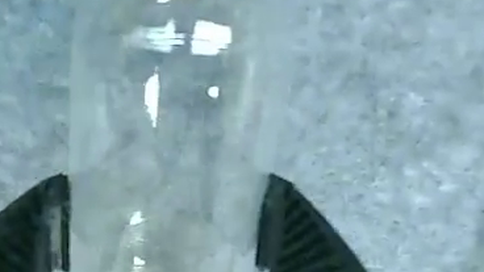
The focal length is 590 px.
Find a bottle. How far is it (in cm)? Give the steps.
Position in the image: (166, 121)
Edge pixels: (70, 128), (258, 133)
Size in pixels = √((258 - 70)² + (133 - 128)²) = 188 px
Real size ≈ 4.3 cm
Depth = focal length · real size / size in pixels = 590 · 4.3 / 188 = 13.5 cm
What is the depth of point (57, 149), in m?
0.141
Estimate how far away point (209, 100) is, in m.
0.127
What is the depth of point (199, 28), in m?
0.121
